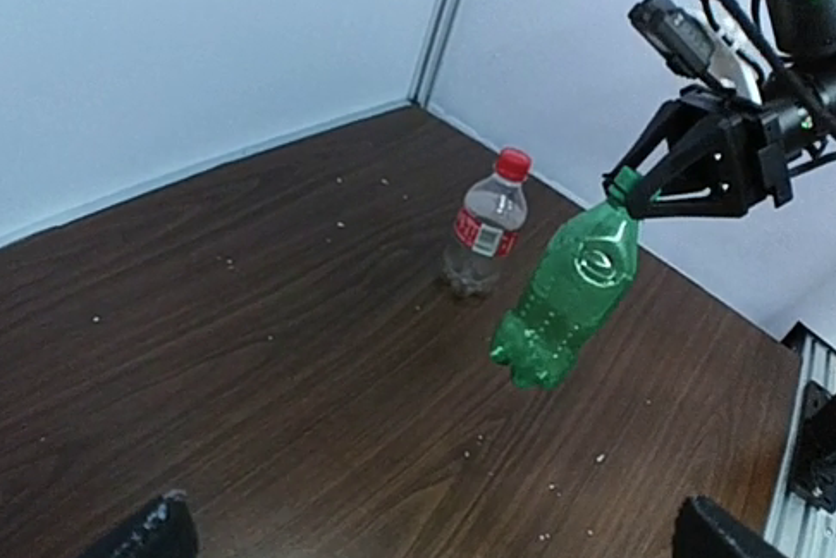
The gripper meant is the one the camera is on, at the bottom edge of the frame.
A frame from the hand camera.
Q1. What is the Euclidean distance from the gripper fingertips to the red cap?
A1. 17.0 inches

Q2. So is the green bottle at (x=587, y=269) closer to the fingertips, or the red-labelled bottle at (x=491, y=217)?
A2. the green bottle

